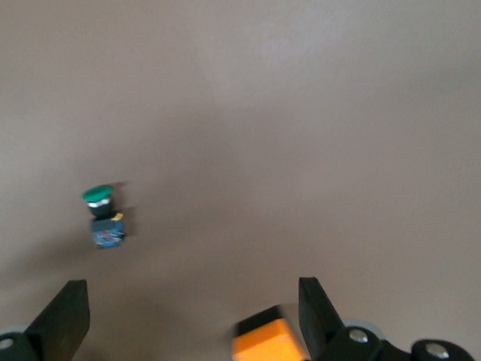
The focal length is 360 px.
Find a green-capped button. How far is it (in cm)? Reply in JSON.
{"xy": [95, 194], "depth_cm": 46.5}
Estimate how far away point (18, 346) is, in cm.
10.2
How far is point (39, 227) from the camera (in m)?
0.509
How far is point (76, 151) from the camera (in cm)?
48.2
